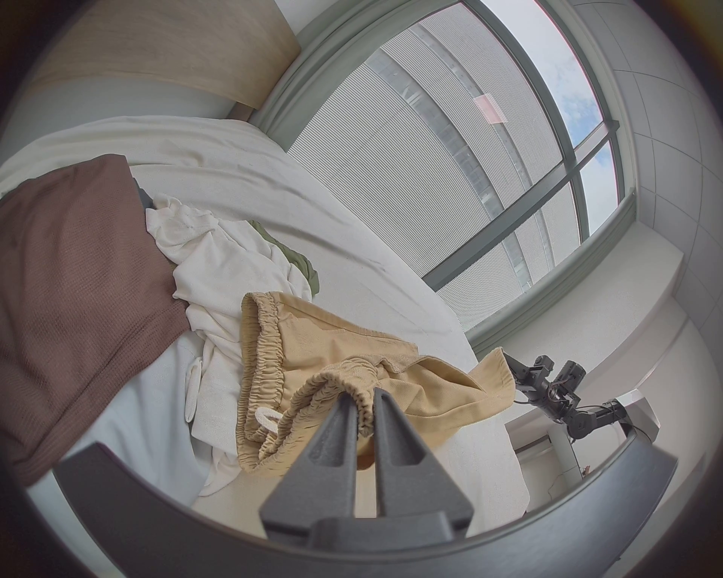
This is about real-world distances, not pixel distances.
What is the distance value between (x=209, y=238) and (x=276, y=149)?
836 millimetres

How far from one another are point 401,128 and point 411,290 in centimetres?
91.7

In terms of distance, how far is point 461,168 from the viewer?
1.039 m

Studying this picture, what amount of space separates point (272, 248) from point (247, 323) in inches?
6.52

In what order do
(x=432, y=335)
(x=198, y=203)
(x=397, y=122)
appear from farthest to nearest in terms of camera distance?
(x=397, y=122)
(x=432, y=335)
(x=198, y=203)

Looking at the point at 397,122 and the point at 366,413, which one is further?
the point at 397,122

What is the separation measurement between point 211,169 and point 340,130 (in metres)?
0.865

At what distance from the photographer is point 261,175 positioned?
47.4 cm

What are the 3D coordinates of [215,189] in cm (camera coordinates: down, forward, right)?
(-19.4, 29.8, -28.2)

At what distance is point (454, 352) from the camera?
0.832m

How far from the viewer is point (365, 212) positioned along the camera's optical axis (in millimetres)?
1184

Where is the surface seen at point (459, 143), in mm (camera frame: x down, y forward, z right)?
(-900, 943, 611)

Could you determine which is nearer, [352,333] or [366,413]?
[366,413]

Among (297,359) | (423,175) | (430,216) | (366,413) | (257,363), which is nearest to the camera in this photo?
(366,413)

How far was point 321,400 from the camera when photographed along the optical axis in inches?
3.54

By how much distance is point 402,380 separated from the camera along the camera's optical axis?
10.2 cm

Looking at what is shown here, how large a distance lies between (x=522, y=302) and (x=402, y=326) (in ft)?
5.145

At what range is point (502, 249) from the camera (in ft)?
4.151

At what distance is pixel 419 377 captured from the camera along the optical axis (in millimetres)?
109

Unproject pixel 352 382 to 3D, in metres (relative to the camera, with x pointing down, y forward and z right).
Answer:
(0.039, 0.077, -0.003)

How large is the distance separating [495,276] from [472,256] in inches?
13.12

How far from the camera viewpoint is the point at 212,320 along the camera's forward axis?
0.500ft

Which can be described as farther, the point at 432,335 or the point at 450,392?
the point at 432,335
